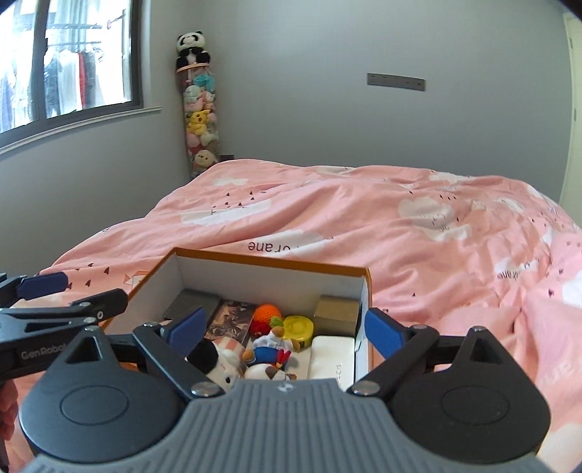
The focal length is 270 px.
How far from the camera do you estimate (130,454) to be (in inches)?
1.27

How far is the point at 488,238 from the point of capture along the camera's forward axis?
0.581 m

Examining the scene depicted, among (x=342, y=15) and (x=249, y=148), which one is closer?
(x=342, y=15)

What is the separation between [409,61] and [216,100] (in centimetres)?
150.0

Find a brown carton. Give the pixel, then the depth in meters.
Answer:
[336,313], 0.351 meters

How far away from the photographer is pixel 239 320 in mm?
385

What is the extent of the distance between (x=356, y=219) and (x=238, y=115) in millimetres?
1780

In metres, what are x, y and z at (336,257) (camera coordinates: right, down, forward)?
(0.092, 0.021, 0.486)

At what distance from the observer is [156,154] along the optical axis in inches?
66.86

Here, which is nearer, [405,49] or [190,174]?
[405,49]

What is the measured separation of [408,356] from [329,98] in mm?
1999

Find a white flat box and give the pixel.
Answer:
[332,353]

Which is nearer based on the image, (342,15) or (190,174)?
(342,15)

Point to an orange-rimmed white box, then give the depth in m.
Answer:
[269, 280], 0.386 m

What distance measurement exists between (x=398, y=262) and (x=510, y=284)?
0.278 metres

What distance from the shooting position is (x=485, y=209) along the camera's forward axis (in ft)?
2.363

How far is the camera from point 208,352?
0.259 meters

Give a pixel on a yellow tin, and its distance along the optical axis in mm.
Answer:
[298,327], 375 mm

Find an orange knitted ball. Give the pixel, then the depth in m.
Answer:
[267,314], 0.376 m

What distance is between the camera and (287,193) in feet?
2.173

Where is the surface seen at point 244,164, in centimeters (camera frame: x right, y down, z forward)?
(-16.8, -33.6, 108.0)

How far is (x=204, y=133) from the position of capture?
6.214ft
